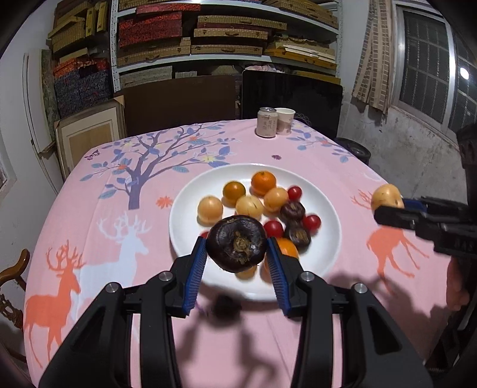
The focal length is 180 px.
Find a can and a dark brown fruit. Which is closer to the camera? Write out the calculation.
Can: at (267, 116), depth ≈ 51.7 cm
Dark brown fruit: at (235, 244), depth ≈ 11.4 cm
Compare the depths: 11.4 < 51.7
Closer to the camera: dark brown fruit
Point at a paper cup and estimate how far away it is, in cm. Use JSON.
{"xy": [285, 115], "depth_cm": 53.6}
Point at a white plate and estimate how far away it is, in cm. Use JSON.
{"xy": [320, 256], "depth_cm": 22.8}
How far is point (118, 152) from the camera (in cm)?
46.5
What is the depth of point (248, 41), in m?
1.005
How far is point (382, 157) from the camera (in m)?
1.179
